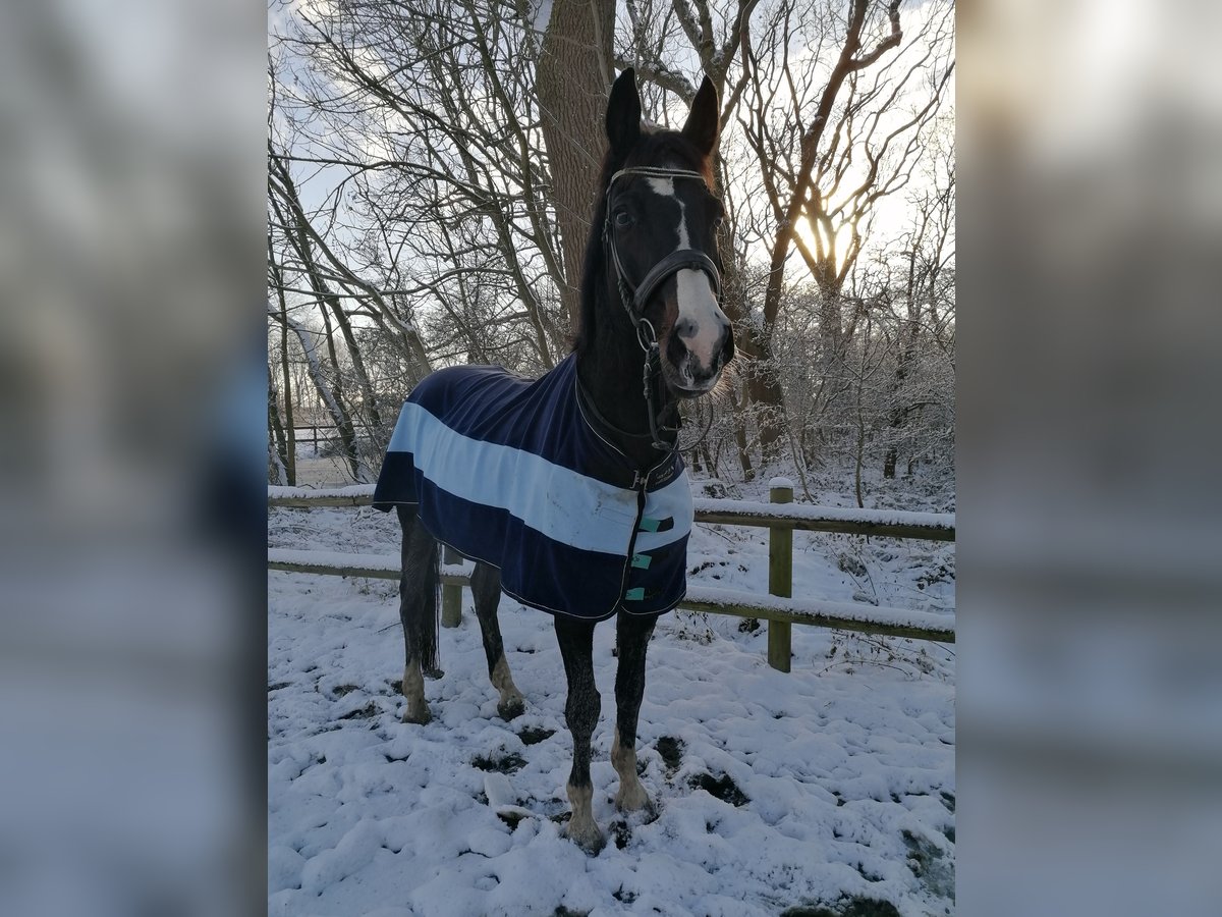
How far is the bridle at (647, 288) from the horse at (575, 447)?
1.8 feet.
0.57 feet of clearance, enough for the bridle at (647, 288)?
No.
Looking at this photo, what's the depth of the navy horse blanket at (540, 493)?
6.5 feet.
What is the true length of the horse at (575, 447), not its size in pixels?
7.4 feet.
